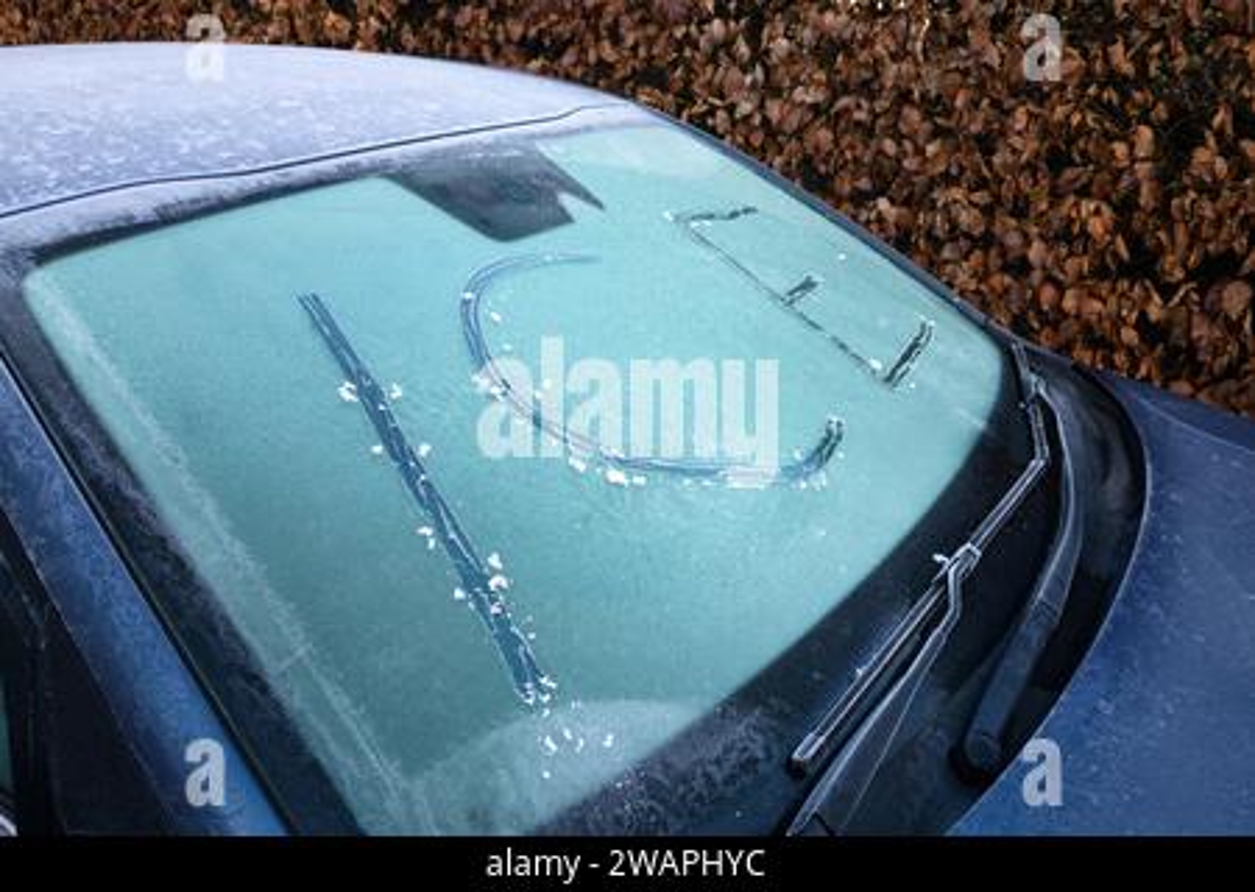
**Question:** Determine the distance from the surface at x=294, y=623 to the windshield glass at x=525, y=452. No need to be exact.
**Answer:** 0.4 meters

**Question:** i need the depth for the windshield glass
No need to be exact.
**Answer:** 2.4 meters

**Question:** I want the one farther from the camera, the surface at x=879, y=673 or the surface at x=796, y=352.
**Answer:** the surface at x=796, y=352

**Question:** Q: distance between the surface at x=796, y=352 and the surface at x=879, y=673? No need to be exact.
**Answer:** 0.6 meters

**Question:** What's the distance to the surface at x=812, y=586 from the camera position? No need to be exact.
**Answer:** 2.4 meters

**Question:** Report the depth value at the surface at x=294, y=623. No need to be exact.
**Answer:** 2.1 meters

